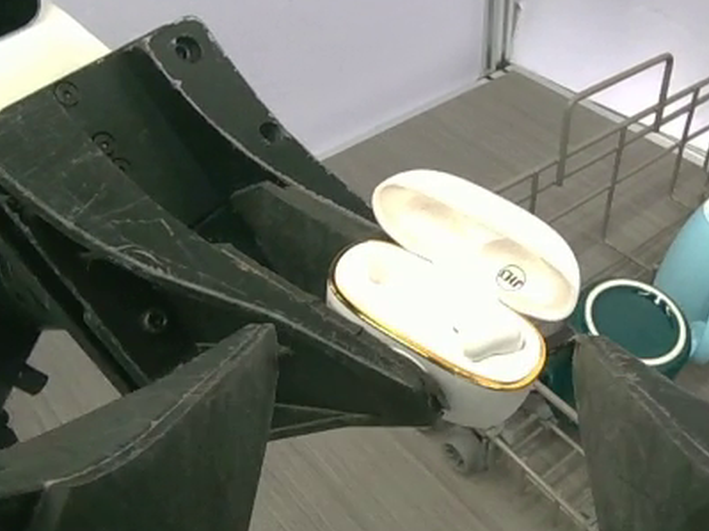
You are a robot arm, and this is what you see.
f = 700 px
Give me a length estimate for the lid near <441, 217>. Tell me briefly. 2.0 in end to end.
What does the lid near <441, 217> measure across? Tell me briefly. Around 0.8 in, I'd say.
For a two-finger grasp, how wide is the charging case near <473, 270>? Tell me briefly. 2.0 in or so.
The charging case near <473, 270> or the dark green mug near <631, 315>, farther from camera? Answer in a sentence. The dark green mug, it's more distant.
